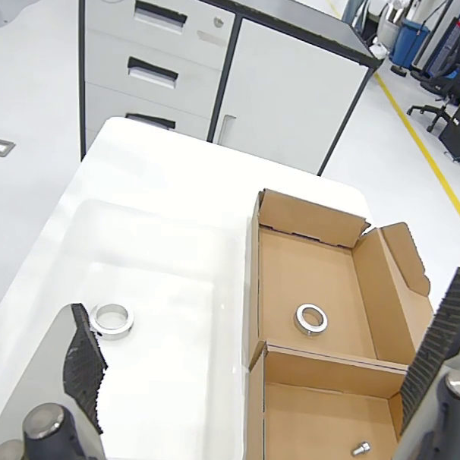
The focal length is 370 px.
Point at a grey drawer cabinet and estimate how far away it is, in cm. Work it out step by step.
Pixel: (165, 71)
Edges: (79, 51), (370, 75)
Size in the image = sqrt((370 - 79)^2 + (75 - 51)^2) = 292 px
True size: about 76.1 cm
Distance = focal length * true size / size in the image = 370 * 76.1 / 292 = 96.4 cm
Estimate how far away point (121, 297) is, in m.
0.47
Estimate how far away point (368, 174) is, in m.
2.68
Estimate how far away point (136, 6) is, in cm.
86.4
